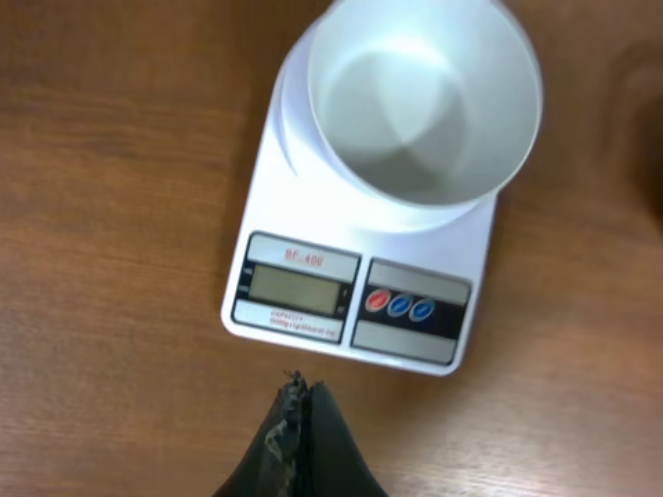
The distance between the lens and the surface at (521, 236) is 31.7 centimetres.
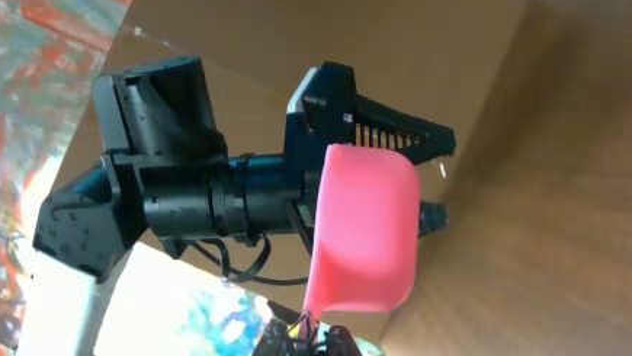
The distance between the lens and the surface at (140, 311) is 240.6 centimetres.
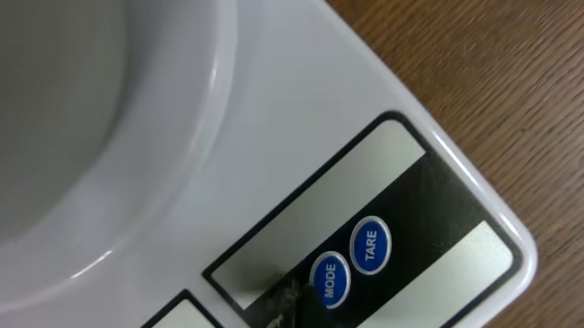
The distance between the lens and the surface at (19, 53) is 9.2 centimetres.
